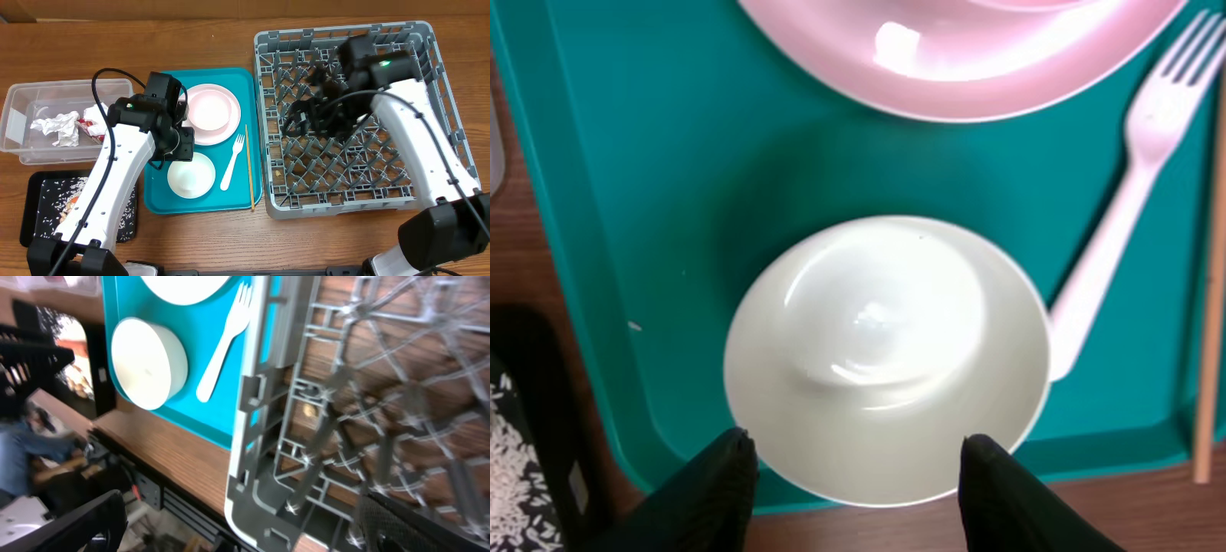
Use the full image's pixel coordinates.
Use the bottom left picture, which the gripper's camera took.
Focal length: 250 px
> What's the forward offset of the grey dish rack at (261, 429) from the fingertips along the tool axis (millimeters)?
134 mm
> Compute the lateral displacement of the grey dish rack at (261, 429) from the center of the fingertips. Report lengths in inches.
0.6 in right
